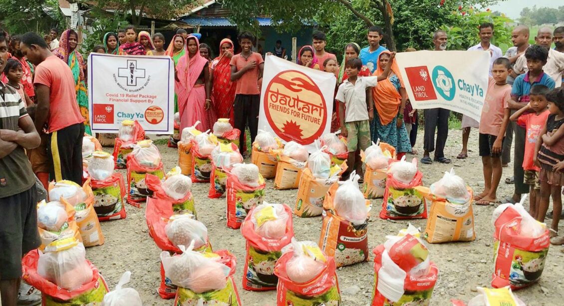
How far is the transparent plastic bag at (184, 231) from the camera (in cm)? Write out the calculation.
Edge pixels: (165, 231), (207, 231)
Actual size ~ 26.7 cm
Size in pixels = 207 - 165 = 42 px
Focal length ~ 520 px
Distance from the camera = focal length * actual size / size in pixels = 520 * 26.7 / 42 = 330.6 cm
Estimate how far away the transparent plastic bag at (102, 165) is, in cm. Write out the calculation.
Edge pixels: (100, 150), (100, 180)
Actual size ~ 27.7 cm
Size in pixels = 180 - 150 = 30 px
Distance from the camera = focal length * actual size / size in pixels = 520 * 27.7 / 30 = 480.1 cm
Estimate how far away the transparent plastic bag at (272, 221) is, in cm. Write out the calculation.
Edge pixels: (250, 220), (288, 220)
Actual size ~ 25.0 cm
Size in pixels = 288 - 250 = 38 px
Distance from the camera = focal length * actual size / size in pixels = 520 * 25.0 / 38 = 342.1 cm
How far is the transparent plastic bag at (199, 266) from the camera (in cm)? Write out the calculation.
Edge pixels: (161, 252), (223, 288)
Actual size ~ 39.1 cm
Size in pixels = sqrt((223 - 161)**2 + (288 - 252)**2) = 72 px
Distance from the camera = focal length * actual size / size in pixels = 520 * 39.1 / 72 = 282.4 cm
